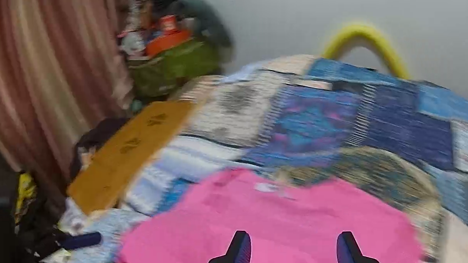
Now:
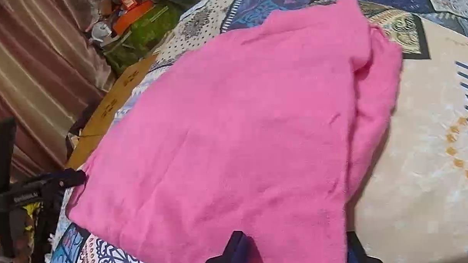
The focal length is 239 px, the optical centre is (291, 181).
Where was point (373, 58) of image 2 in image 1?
[403, 262]
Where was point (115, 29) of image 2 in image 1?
[148, 48]
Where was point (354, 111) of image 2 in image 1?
out of view
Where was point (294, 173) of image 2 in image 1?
out of view
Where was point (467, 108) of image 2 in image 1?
out of view
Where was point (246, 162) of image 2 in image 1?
out of view
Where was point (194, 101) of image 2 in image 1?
out of view
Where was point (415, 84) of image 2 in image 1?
out of view
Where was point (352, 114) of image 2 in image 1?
out of view
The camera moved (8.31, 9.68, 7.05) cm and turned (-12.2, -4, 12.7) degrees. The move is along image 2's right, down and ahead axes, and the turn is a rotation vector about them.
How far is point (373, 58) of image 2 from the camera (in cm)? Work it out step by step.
In image 1: (403, 262)
Lens distortion: too large to triangulate
Estimated depth ≈ 14.8 cm
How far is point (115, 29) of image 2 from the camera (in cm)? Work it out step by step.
In image 1: (148, 48)
Lens distortion: too large to triangulate
Estimated depth ≈ 94.1 cm
